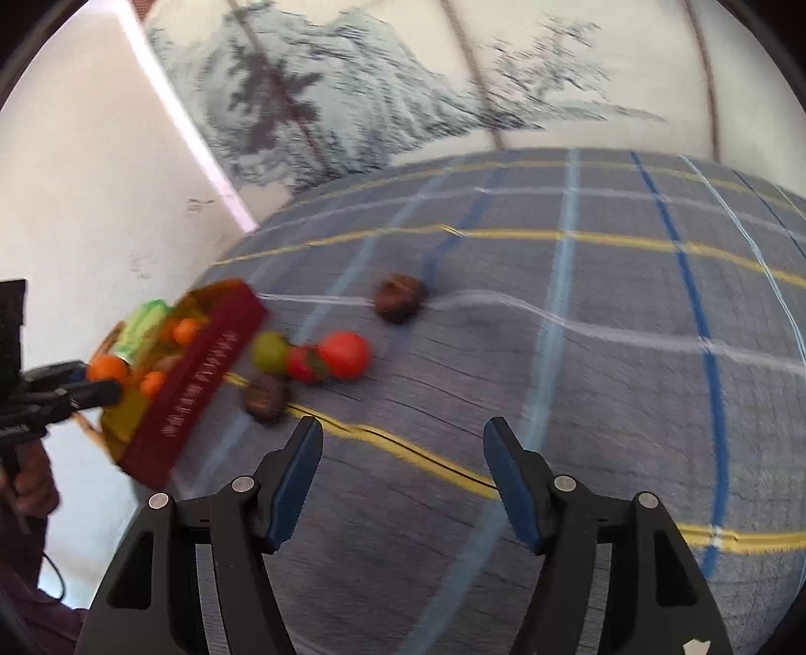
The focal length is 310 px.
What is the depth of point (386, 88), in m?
0.543
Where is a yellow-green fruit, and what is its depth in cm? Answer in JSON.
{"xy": [270, 348], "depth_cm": 21.5}
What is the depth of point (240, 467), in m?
0.186
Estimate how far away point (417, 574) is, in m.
0.109
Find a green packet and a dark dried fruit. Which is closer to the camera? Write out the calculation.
Green packet: pixel (141, 326), depth ≈ 41.3 cm
Dark dried fruit: pixel (398, 299), depth ≈ 21.5 cm
Comparison: 21.5 < 41.3
Closer: dark dried fruit
